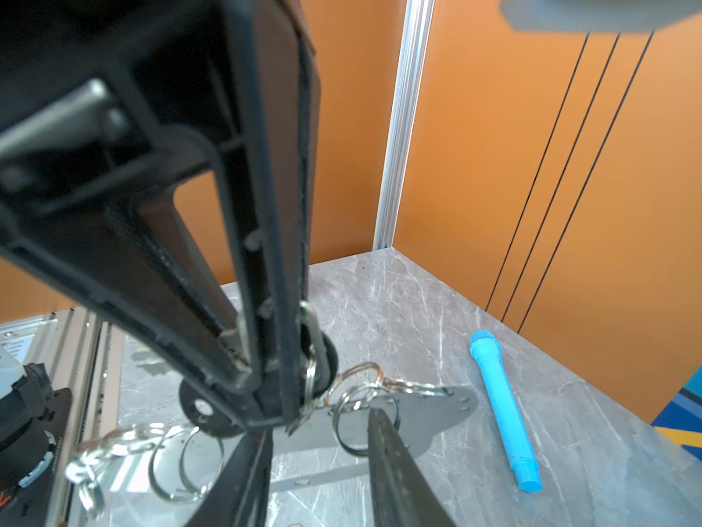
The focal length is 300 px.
<question>Pixel (72, 390) is it farther from camera than pixel (386, 466)? (Y/N)</question>
<answer>Y</answer>
<question>Estimate how far pixel (109, 103) lies from pixel (639, 384) in the physical scene. Roughly is fine. Tell me briefly.</question>
<answer>Best guess: 690 mm.</answer>
<question>Pixel (69, 372) further away than pixel (254, 402)? (Y/N)</question>
<answer>Y</answer>
